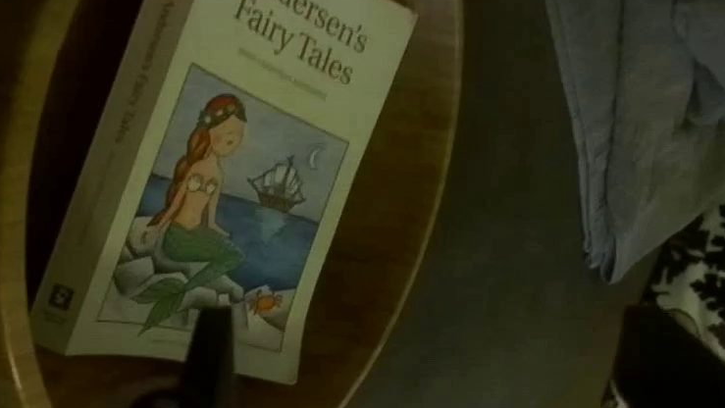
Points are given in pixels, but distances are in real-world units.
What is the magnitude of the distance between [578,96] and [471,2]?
0.134m

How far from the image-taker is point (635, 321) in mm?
159

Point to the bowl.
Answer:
(387,201)

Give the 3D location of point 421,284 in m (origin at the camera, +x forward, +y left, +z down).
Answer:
(0.482, -0.038, 0.054)

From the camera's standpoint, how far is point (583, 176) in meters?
0.573

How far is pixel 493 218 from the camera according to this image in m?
0.515

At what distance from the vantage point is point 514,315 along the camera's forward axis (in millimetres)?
571

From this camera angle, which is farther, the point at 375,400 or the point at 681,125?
the point at 681,125

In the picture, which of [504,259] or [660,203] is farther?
[660,203]

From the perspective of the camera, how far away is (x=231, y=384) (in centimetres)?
12.9

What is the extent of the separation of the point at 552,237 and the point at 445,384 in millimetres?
143

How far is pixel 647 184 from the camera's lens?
23.24 inches

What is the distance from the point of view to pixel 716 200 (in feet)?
2.280

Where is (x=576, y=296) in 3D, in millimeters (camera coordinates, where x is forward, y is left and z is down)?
(629, -181, 80)

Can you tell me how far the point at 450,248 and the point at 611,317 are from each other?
27.3 cm

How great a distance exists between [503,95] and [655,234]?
0.758ft

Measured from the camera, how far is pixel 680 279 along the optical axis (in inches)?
28.34

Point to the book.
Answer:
(245, 173)

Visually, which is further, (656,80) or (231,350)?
(656,80)
